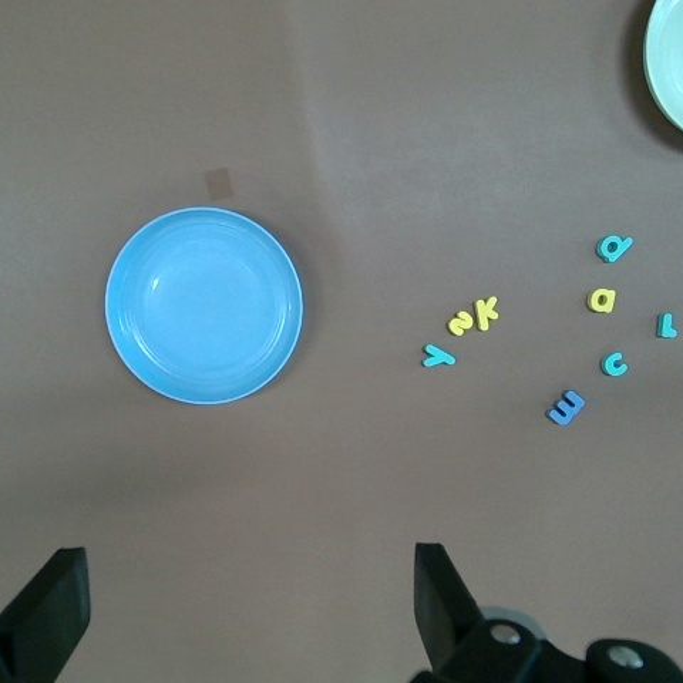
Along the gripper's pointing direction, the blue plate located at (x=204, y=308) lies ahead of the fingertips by 41.5 cm.
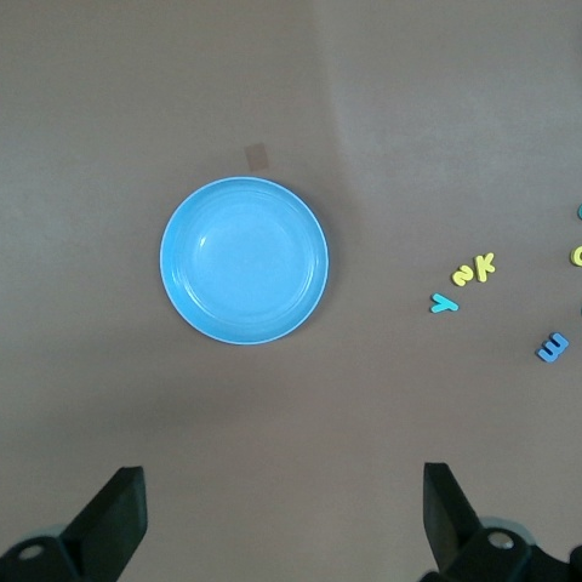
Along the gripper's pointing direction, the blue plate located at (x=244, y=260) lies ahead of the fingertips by 41.6 cm.
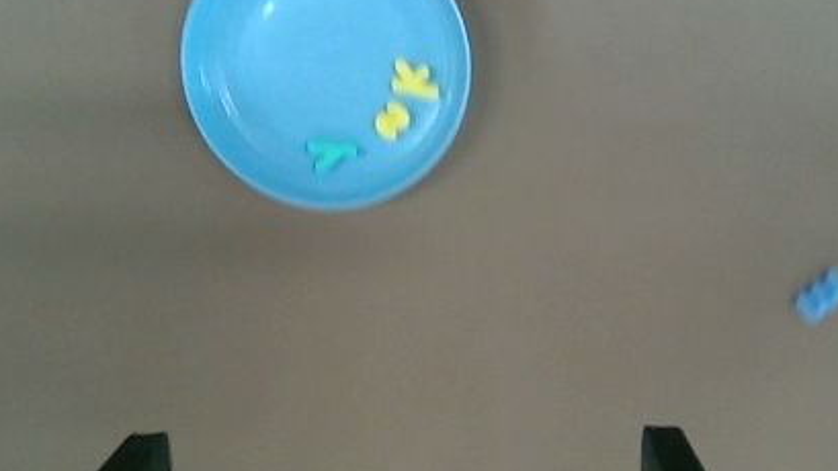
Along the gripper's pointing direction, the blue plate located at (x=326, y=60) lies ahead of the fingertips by 40.4 cm.
